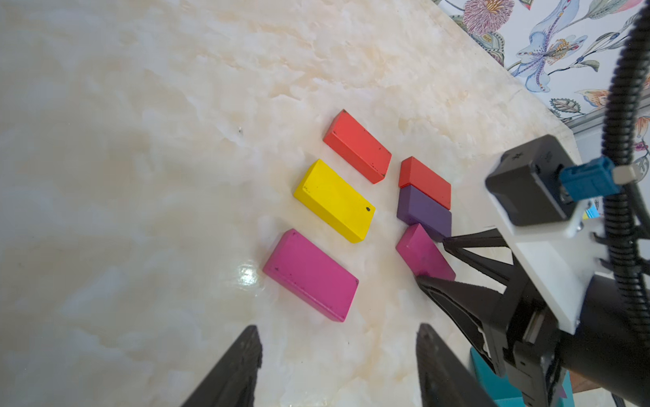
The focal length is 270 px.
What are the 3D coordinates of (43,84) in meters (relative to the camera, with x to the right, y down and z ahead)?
(-0.140, -0.056, 0.138)

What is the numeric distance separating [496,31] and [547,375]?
0.572 meters

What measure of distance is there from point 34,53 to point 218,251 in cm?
13.0

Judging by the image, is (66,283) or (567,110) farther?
(567,110)

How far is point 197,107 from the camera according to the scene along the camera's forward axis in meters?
0.174

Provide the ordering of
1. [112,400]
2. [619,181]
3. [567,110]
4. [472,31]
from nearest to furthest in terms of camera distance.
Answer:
[619,181] < [112,400] < [472,31] < [567,110]

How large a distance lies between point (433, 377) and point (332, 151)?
6.72 inches

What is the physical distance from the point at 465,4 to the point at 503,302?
510 millimetres

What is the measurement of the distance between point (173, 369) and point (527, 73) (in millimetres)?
772

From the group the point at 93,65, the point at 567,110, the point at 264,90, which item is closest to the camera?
the point at 93,65

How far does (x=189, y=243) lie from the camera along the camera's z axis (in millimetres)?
155

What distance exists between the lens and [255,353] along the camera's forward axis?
3.69 inches

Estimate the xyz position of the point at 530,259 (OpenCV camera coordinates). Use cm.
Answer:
(9.8, 2.5, 12.2)

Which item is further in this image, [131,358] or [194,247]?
[194,247]

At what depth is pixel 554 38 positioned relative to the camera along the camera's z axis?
19.12 inches

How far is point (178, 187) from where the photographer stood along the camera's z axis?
15.8 centimetres

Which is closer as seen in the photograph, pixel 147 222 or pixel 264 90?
pixel 147 222

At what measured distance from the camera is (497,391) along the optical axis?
219 millimetres

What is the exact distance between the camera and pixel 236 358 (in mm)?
81

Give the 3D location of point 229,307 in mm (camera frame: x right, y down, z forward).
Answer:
(-53, 55, 157)

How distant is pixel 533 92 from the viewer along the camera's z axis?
2.009 feet

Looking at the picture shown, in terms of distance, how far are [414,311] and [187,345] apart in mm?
168

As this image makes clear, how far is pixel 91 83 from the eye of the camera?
149 millimetres
